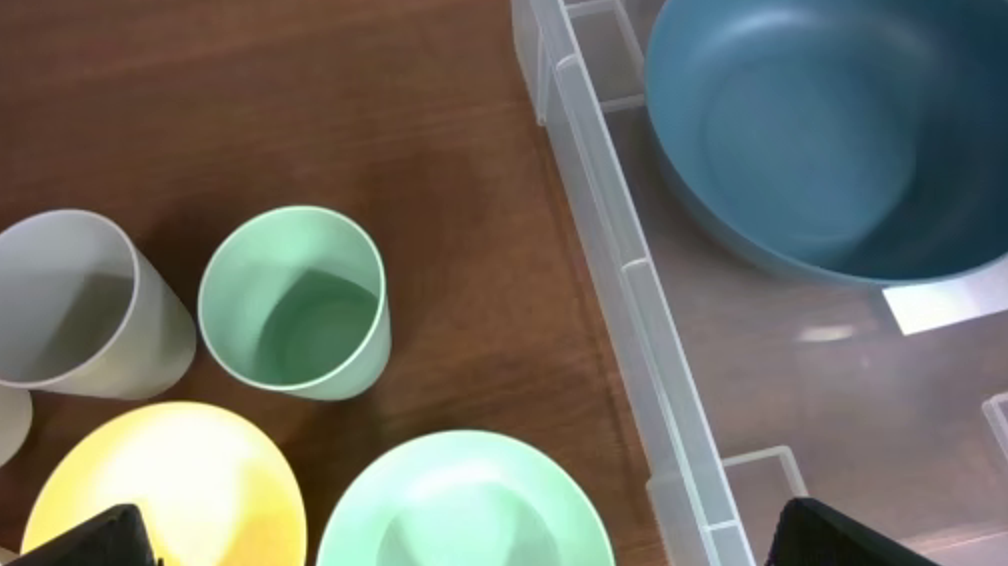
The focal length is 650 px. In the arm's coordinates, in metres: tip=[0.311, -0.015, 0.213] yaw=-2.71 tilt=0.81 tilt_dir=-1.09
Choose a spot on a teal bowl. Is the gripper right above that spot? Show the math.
Teal bowl: at (465, 559)
Spot straight below the gripper: (490, 544)
Offset right in the image ≈ -0.012 m
Offset up in the image ≈ -0.007 m
Image right, in the arm's axes = (cos(yaw), sin(yaw)) = (cos(-2.71), sin(-2.71)) = (-0.908, -0.418)
Image up, in the arm's axes = (-sin(yaw), cos(yaw)) = (0.418, -0.908)
Move = offset right * image right + offset up * image up = -0.012 * (-0.908, -0.418) + (-0.007) * (0.418, -0.908) = (0.008, 0.011) m
New position = tip + move = (0.311, -0.015) + (0.008, 0.011) = (0.319, -0.004) m
Distance to move = sqrt(0.008^2 + 0.011^2) = 0.014 m
Lined up (within 0.02 m)? 0.014 < 0.02, so yes
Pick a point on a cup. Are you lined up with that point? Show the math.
Cup: at (293, 313)
Spot straight below the gripper: (490, 544)
Offset right in the image ≈ -0.102 m
Offset up in the image ≈ 0.112 m
Image right, in the arm's axes = (cos(yaw), sin(yaw)) = (cos(-2.71), sin(-2.71)) = (-0.908, -0.418)
Image up, in the arm's axes = (-sin(yaw), cos(yaw)) = (0.418, -0.908)
Move = offset right * image right + offset up * image up = -0.102 * (-0.908, -0.418) + 0.112 * (0.418, -0.908) = (0.139, -0.059) m
New position = tip + move = (0.311, -0.015) + (0.139, -0.059) = (0.450, -0.074) m
Distance to move = sqrt(0.139^2 + (-0.059)^2) = 0.151 m
Lined up (within 0.02 m)? 0.151 >= 0.02, so no
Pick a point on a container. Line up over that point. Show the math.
Container: at (843, 375)
Spot straight below the gripper: (490, 544)
Offset right in the image ≈ 0.176 m
Offset up in the image ≈ 0.082 m
Image right, in the arm's axes = (cos(yaw), sin(yaw)) = (cos(-2.71), sin(-2.71)) = (-0.908, -0.418)
Image up, in the arm's axes = (-sin(yaw), cos(yaw)) = (0.418, -0.908)
Move = offset right * image right + offset up * image up = 0.176 * (-0.908, -0.418) + 0.082 * (0.418, -0.908) = (-0.126, -0.148) m
New position = tip + move = (0.311, -0.015) + (-0.126, -0.148) = (0.185, -0.163) m
Distance to move = sqrt((-0.126)^2 + (-0.148)^2) = 0.194 m
Lined up to begin with (within 0.02 m)? 0.194 >= 0.02, so no
